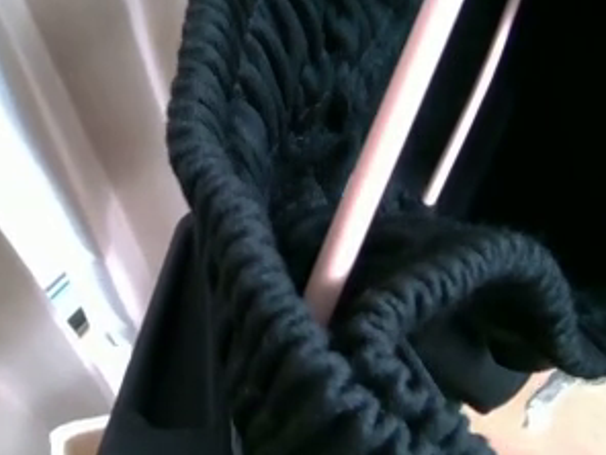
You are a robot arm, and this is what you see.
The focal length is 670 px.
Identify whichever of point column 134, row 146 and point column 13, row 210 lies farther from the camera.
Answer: point column 134, row 146
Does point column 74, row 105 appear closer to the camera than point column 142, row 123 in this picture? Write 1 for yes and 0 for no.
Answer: 1
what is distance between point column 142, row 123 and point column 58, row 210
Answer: around 16.1 centimetres
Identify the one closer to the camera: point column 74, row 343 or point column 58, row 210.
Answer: point column 58, row 210
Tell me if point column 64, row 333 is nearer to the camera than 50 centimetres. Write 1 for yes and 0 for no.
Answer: 0
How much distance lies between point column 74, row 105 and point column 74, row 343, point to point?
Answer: around 44.2 centimetres
